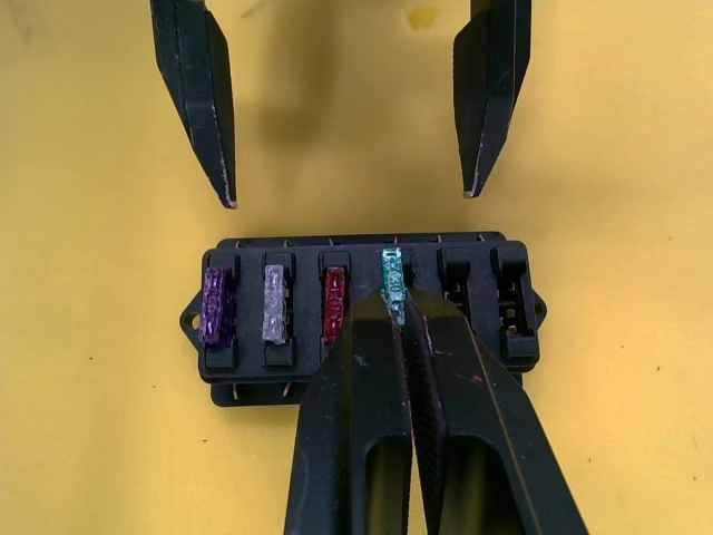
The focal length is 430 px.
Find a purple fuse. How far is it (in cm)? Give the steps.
Location: (218, 292)
Edges: (215, 344), (221, 269)
Span in pixels = √((221 − 215)² + (344 − 269)²) = 75 px
True span ≈ 1.9 cm
Depth = focal length × true span ÷ span in pixels = 430 × 1.9 ÷ 75 = 10.9 cm
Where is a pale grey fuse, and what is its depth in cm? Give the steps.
Location: (275, 307)
Edges: (274, 265), (274, 342)
Span in pixels = 342 − 265 = 77 px
True span ≈ 2.0 cm
Depth = focal length × true span ÷ span in pixels = 430 × 2.0 ÷ 77 = 11.2 cm
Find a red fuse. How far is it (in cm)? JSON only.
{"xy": [335, 279], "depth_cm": 11.3}
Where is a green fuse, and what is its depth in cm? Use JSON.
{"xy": [394, 289], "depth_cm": 10.5}
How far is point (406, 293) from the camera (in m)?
0.101
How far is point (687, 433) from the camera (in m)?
0.134
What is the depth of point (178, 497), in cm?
12.6
